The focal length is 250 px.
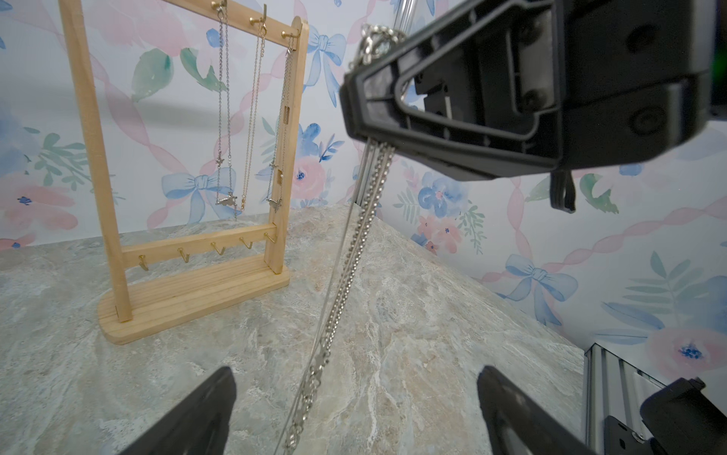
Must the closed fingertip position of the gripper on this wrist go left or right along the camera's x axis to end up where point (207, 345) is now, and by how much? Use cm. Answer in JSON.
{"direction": "left", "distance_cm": 19.4}

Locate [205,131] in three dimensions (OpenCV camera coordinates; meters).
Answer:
(-0.306, -0.187, 0.510)

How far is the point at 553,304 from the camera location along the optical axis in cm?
58.6

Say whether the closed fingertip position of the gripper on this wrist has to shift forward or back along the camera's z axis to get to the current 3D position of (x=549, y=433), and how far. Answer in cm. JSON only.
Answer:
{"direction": "back", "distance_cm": 3.3}

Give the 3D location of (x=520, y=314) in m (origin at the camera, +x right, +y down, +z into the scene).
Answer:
(0.363, 0.174, 0.570)

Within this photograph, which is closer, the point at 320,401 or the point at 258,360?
the point at 320,401

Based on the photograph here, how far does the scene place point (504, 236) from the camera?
63.5cm

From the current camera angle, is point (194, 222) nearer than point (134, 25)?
No

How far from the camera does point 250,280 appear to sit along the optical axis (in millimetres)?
425

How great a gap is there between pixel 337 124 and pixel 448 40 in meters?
0.70

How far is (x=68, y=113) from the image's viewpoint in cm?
37.3

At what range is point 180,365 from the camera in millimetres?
298

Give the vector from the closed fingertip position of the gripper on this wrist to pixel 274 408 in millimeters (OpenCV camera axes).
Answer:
(-95, 136, 191)

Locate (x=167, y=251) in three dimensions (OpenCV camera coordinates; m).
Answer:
(-0.244, 0.024, 0.325)

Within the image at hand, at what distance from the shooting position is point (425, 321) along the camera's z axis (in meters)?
0.47

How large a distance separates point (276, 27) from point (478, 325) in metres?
0.56

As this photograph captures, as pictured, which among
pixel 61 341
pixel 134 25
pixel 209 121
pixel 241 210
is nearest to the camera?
pixel 61 341

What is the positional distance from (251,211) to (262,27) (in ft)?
1.43

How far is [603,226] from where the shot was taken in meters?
0.51

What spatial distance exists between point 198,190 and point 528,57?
61.2 cm

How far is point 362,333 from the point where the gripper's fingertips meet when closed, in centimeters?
32.9

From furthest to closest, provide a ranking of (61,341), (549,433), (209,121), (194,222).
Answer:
(194,222) > (209,121) > (61,341) > (549,433)

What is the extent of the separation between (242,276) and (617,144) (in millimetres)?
456

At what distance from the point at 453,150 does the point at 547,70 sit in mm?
42

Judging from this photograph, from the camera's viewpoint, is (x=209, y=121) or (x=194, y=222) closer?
(x=209, y=121)

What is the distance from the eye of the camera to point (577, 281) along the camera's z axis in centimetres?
55.2

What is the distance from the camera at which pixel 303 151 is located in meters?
0.69
